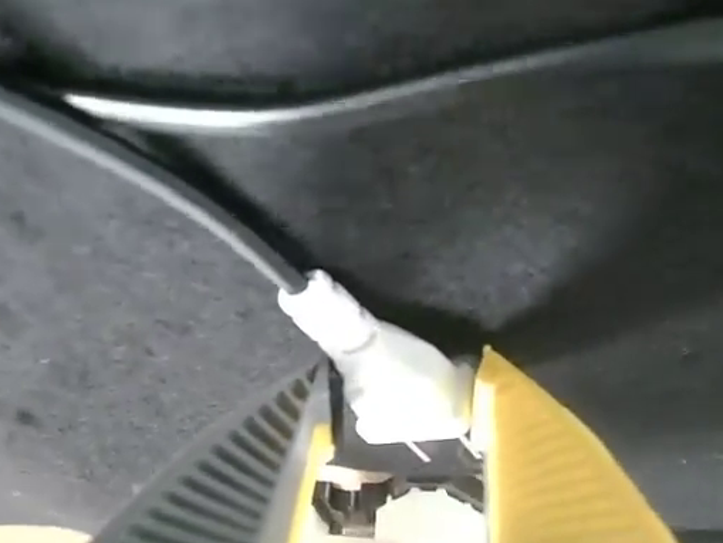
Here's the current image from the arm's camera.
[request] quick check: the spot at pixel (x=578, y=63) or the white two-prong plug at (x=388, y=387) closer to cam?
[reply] That's the spot at pixel (x=578, y=63).
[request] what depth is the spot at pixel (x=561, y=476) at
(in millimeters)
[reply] Looks like 91 millimeters.
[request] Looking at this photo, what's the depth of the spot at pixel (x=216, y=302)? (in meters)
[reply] 0.121 meters from the camera.
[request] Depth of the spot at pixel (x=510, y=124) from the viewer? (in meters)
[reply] Its depth is about 0.080 meters.
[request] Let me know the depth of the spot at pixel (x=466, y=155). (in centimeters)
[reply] It's about 8.4 centimeters away.
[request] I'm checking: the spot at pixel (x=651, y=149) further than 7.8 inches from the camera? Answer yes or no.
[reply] no
